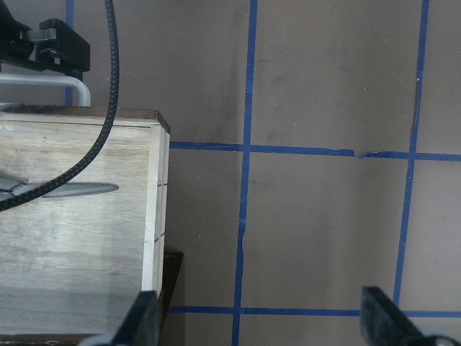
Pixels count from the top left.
Is the scissors sitting left or right of the fingertips? left
What forward advance puts the fingertips level with the scissors? In cm, please. Just the number. 17.8
In the eye-in-hand camera, how far vertically is the scissors from the gripper's approach line? In cm, please. 2.5 up
